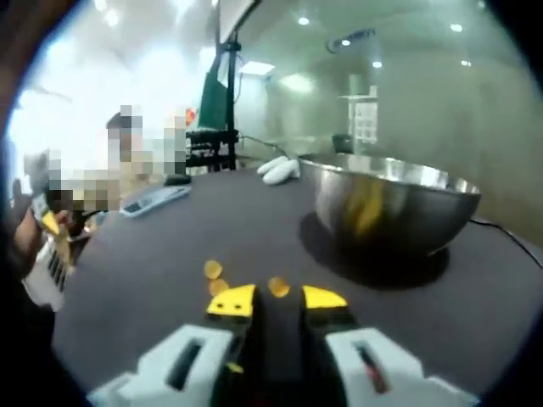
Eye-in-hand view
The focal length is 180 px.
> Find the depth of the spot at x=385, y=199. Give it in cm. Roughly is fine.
Its depth is about 9 centimeters.
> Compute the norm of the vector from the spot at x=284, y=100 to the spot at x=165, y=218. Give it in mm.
Looks like 870 millimeters.
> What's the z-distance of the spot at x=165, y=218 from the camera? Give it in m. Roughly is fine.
It's about 0.25 meters away.
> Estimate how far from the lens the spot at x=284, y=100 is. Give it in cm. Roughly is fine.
Maybe 85 centimeters.
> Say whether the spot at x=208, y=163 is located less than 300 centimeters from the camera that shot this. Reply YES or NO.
YES.
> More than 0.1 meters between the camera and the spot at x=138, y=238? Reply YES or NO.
YES.
